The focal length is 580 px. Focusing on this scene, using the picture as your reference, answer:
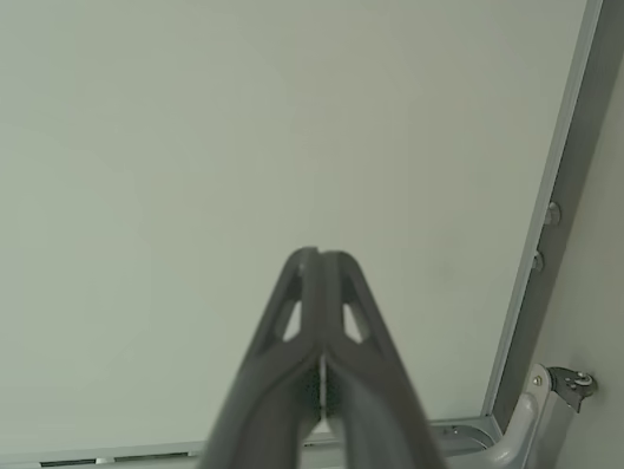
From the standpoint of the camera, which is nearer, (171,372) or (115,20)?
(115,20)

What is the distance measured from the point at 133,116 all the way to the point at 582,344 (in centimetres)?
70.2

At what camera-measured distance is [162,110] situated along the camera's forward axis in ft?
2.266

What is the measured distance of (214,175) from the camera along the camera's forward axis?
0.744 metres

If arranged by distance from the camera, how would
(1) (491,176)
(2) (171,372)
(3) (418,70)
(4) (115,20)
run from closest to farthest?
(4) (115,20)
(3) (418,70)
(1) (491,176)
(2) (171,372)

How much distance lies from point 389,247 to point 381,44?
290 mm

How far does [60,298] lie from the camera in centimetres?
80.4

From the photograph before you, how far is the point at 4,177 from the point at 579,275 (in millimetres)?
796

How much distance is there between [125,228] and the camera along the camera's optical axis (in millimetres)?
765

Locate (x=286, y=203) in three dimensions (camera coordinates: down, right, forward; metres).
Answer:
(-0.041, -0.035, 0.777)

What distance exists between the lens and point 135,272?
0.803 m

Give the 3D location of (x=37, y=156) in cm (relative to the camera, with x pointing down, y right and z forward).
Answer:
(-9.5, -33.5, 69.6)

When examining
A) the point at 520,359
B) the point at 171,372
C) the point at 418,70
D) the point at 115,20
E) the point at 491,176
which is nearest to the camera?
the point at 115,20

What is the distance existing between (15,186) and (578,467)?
889mm

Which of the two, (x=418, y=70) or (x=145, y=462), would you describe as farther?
(x=145, y=462)

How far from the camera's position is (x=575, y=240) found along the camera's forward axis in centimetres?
86.4

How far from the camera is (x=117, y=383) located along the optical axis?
0.902 metres

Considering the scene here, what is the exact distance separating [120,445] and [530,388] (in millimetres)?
664

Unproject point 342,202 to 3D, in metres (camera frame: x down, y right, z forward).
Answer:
(-0.043, 0.041, 0.787)

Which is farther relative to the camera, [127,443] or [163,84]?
[127,443]

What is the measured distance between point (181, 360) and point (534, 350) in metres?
0.587

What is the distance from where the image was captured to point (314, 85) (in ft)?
2.283

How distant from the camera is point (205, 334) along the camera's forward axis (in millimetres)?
876
